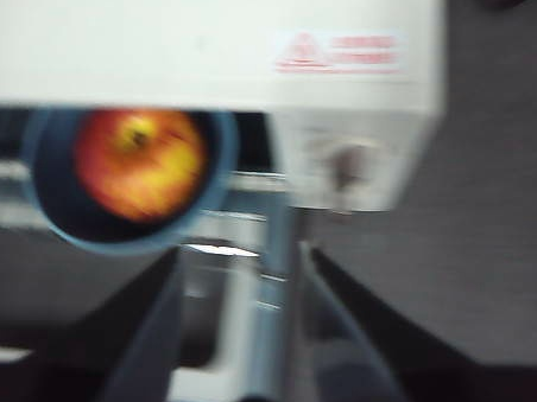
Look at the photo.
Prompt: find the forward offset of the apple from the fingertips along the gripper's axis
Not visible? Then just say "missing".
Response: Roughly 15.3cm.

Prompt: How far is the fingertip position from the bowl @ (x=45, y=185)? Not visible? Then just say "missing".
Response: Roughly 20.4cm.

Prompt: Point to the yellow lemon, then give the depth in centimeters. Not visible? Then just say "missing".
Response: missing

